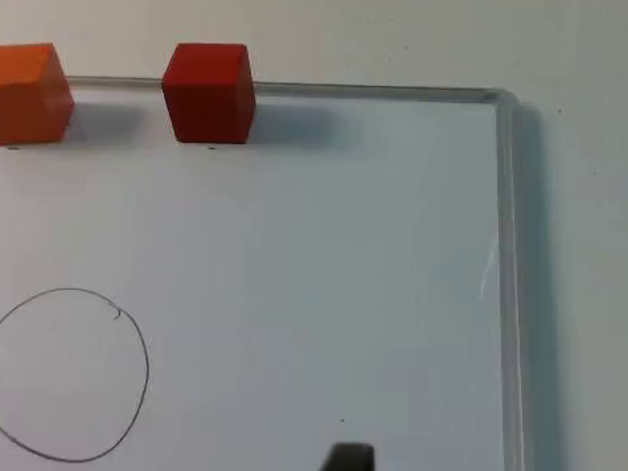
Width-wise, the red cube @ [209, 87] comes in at 2.4 inches.
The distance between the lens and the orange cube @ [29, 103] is 21.6 inches.
